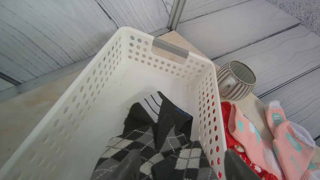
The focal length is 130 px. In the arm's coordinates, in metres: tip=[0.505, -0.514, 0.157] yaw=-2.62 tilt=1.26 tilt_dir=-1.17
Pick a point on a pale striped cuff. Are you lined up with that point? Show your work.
Pale striped cuff: at (153, 100)
Going straight down, the gripper lands at: (154, 174)
Error right in the image ≈ -0.011 m
Error up in the image ≈ 0.105 m
Image right, in the arm's axes = (cos(yaw), sin(yaw)) = (cos(-2.62), sin(-2.62)) = (-0.867, -0.498)
Image up, in the arm's axes = (-sin(yaw), cos(yaw)) = (0.498, -0.867)
Move = error right · image right + error up · image up = -0.011 · (-0.867, -0.498) + 0.105 · (0.498, -0.867) = (0.062, -0.086) m
Goal = tip + move = (0.505, -0.514) + (0.062, -0.086) = (0.567, -0.600) m
Distance to move = √(0.062² + (-0.086)²) = 0.106 m
Lined up (within 0.02 m)? 0.106 ≥ 0.02, so no
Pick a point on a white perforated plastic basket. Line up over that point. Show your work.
White perforated plastic basket: at (118, 43)
Going straight down, the gripper lands at: (154, 174)
Error right in the image ≈ -0.097 m
Error up in the image ≈ 0.178 m
Image right, in the arm's axes = (cos(yaw), sin(yaw)) = (cos(-2.62), sin(-2.62)) = (-0.867, -0.498)
Image up, in the arm's axes = (-sin(yaw), cos(yaw)) = (0.498, -0.867)
Move = error right · image right + error up · image up = -0.097 · (-0.867, -0.498) + 0.178 · (0.498, -0.867) = (0.173, -0.106) m
Goal = tip + move = (0.505, -0.514) + (0.173, -0.106) = (0.678, -0.620) m
Distance to move = √(0.173² + (-0.106)²) = 0.203 m
Lined up already (within 0.02 m)? 0.203 ≥ 0.02, so no
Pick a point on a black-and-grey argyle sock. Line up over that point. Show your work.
Black-and-grey argyle sock: at (160, 143)
Going straight down, the gripper lands at: (154, 174)
Error right in the image ≈ 0.005 m
Error up in the image ≈ 0.033 m
Image right, in the arm's axes = (cos(yaw), sin(yaw)) = (cos(-2.62), sin(-2.62)) = (-0.867, -0.498)
Image up, in the arm's axes = (-sin(yaw), cos(yaw)) = (0.498, -0.867)
Move = error right · image right + error up · image up = 0.005 · (-0.867, -0.498) + 0.033 · (0.498, -0.867) = (0.012, -0.031) m
Goal = tip + move = (0.505, -0.514) + (0.012, -0.031) = (0.517, -0.545) m
Distance to move = √(0.012² + (-0.031)²) = 0.033 m
Lined up already (within 0.02 m)? 0.033 ≥ 0.02, so no
